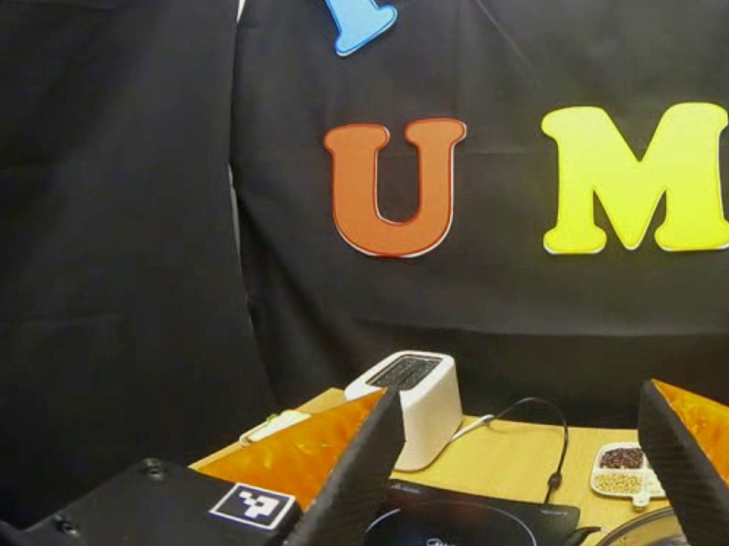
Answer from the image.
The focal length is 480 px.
Q: Quick check: how far is pixel 399,478 from pixel 542,24?
(1) 187.4 cm
(2) 91.0 cm
A: (2)
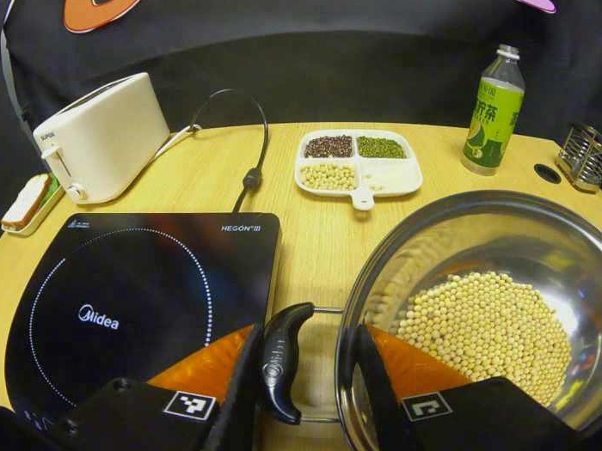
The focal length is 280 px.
Q: Quick check: how far is pixel 353,74 from pixel 308,57?
(1) 33.3 cm
(2) 64.2 cm
(3) 8.9 cm
(4) 17.2 cm
A: (3)
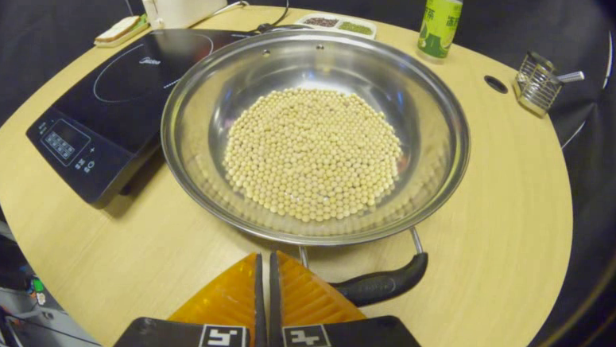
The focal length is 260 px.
Q: Quick check: how far is pixel 344,25 from pixel 112,83?
(1) 78.1 cm
(2) 26.3 cm
(3) 15.3 cm
(4) 45.3 cm
A: (4)
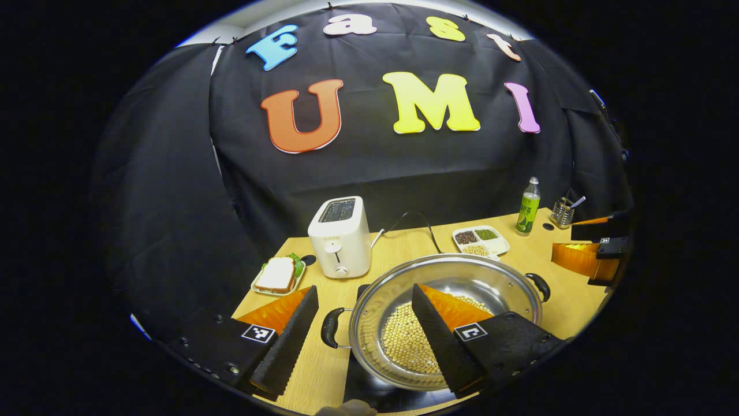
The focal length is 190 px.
Q: Quick check: how far is pixel 452,85 from pixel 384,206?
(1) 38.5 cm
(2) 58.5 cm
A: (2)
